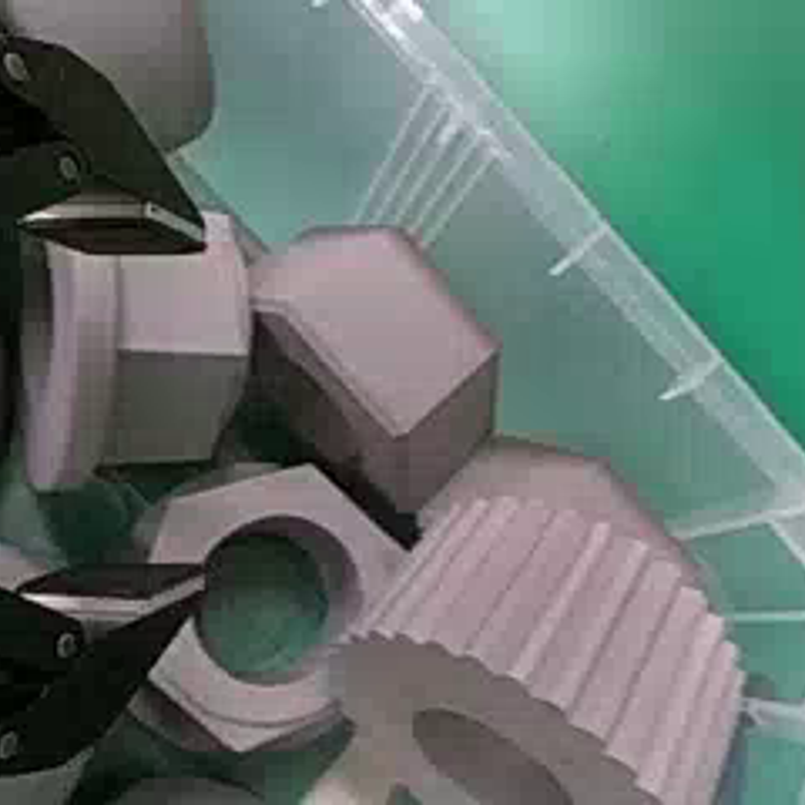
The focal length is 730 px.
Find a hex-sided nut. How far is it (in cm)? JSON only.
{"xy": [373, 353], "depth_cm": 21.1}
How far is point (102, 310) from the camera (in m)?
0.18
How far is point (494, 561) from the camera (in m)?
0.18
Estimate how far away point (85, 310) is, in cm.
18.1
